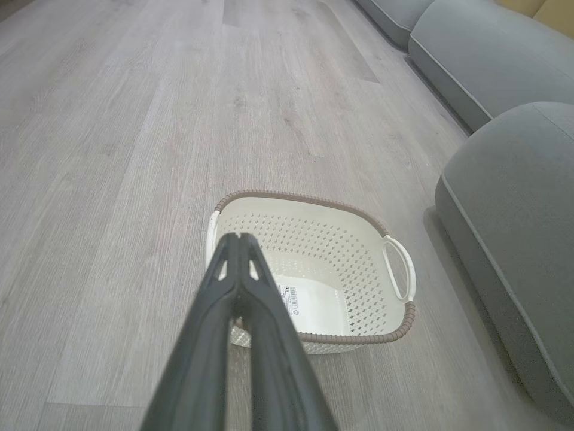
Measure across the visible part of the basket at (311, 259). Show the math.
Real size ≈ 31.0 cm
Edges: (235, 192), (400, 337)
Size in the image = √((400 − 235)² + (337 − 192)²) = 220 px
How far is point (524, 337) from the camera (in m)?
0.479
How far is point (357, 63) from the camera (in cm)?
146.1
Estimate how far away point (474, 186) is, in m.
0.617
